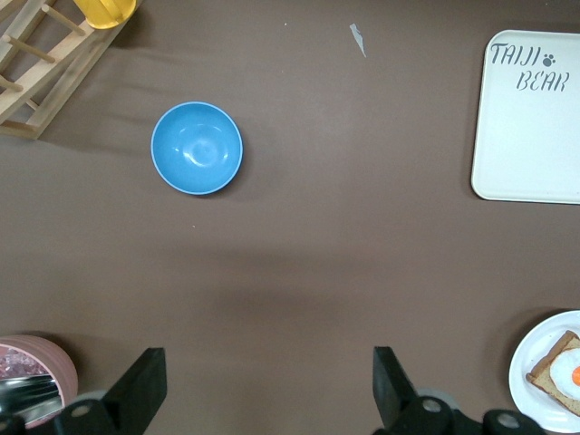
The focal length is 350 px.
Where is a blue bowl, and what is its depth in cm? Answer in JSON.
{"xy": [196, 140], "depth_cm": 54.8}
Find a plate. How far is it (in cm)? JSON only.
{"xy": [526, 158], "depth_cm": 56.8}
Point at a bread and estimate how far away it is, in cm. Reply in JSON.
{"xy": [538, 376], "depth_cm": 58.2}
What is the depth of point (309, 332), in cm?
60.3
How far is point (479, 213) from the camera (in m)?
0.581
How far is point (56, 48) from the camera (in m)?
0.483
